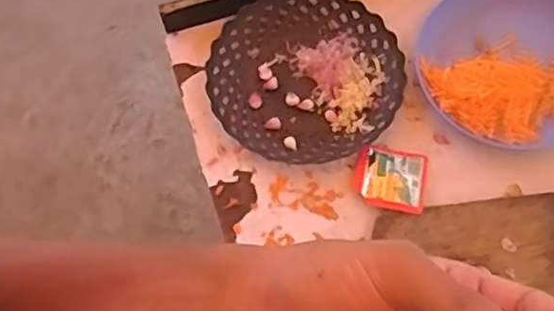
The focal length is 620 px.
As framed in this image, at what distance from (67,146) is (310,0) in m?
0.996

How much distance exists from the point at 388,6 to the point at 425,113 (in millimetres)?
157

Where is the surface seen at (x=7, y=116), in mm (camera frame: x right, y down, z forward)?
(-718, -103, 1668)

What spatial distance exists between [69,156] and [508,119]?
1175 millimetres

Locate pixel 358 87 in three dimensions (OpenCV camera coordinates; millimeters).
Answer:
(99, -83, 755)

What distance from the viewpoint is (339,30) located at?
2.601 ft

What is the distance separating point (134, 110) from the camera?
1628 mm

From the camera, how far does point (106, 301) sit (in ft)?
0.961

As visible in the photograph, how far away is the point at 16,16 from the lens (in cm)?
174.4

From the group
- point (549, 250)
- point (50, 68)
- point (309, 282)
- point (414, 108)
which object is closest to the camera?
point (309, 282)

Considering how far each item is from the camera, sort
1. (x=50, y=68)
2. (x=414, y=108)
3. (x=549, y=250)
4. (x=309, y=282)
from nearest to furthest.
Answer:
(x=309, y=282)
(x=549, y=250)
(x=414, y=108)
(x=50, y=68)

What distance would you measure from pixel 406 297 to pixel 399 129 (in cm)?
53.2

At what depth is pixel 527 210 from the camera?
683mm

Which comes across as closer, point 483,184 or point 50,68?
point 483,184

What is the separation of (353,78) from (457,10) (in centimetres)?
15.4

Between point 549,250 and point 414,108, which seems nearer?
point 549,250

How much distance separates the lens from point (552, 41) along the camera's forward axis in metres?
0.769

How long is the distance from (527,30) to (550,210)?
0.761 ft

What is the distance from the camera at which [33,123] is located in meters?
1.643

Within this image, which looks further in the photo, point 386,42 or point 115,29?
point 115,29

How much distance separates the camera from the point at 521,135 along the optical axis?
2.333ft

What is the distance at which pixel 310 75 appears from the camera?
2.500 feet

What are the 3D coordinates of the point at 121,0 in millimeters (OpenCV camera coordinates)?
(-441, -440, 1784)
